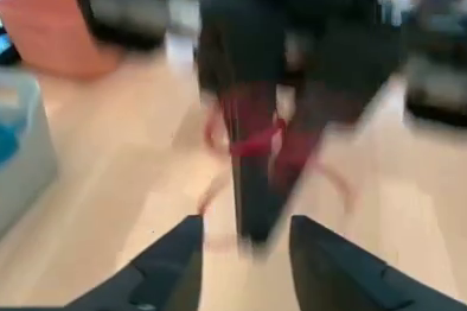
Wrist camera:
> Which side of the fingers is the orange basket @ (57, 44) on, and how far over (millimetres)? No need to be exact.
182 mm left.
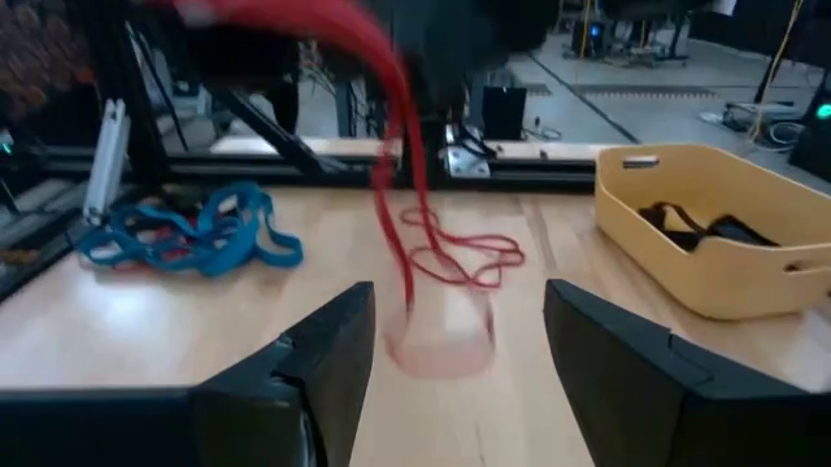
> Which side of the fingers is the yellow basket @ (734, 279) on, and how far over (millimetres)? No need to be exact.
225 mm right.
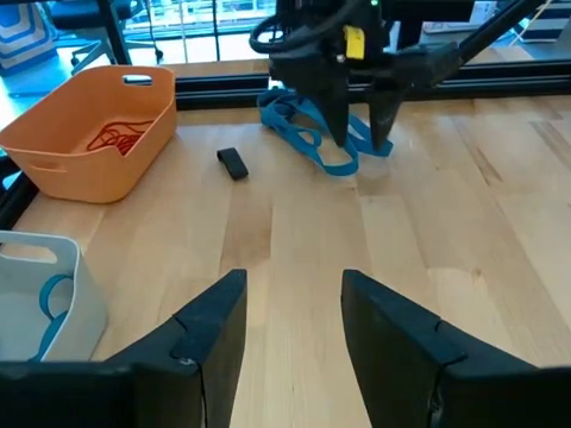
> Which side of the fingers is the orange basket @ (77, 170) on, and how far over (millimetres)? No need to be exact.
200 mm left.
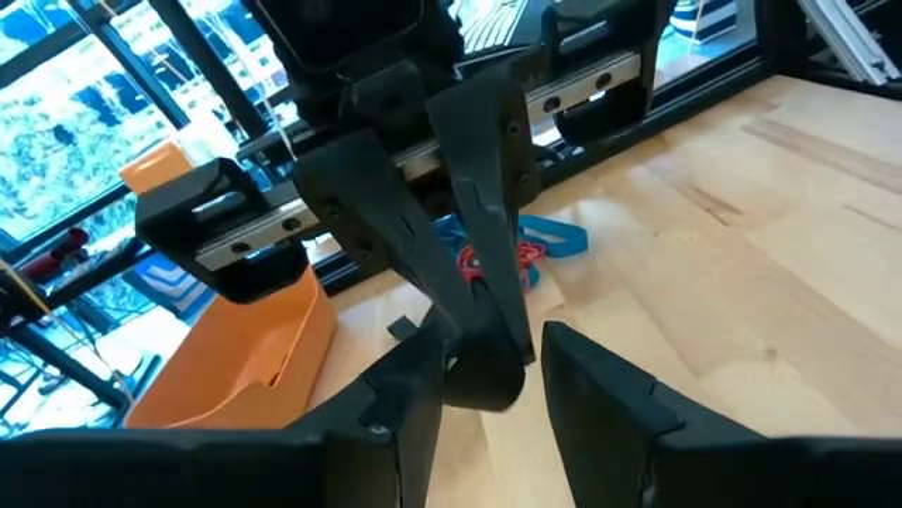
> Which side of the fingers is the orange basket @ (245, 394) on, and how far over (millimetres)? No need to be exact.
177 mm left.
